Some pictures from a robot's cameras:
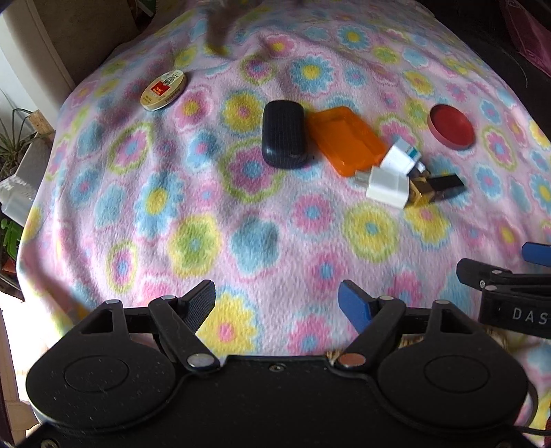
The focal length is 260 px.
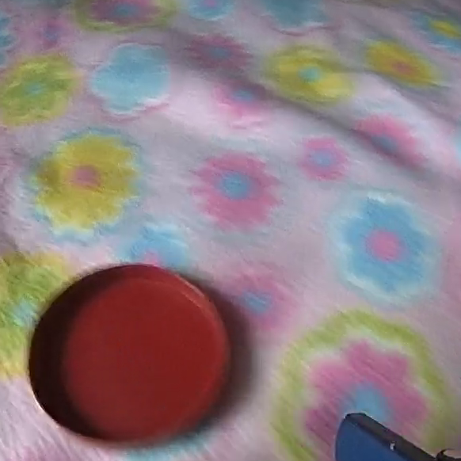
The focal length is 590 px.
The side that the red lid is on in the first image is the right.
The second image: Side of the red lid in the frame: left.
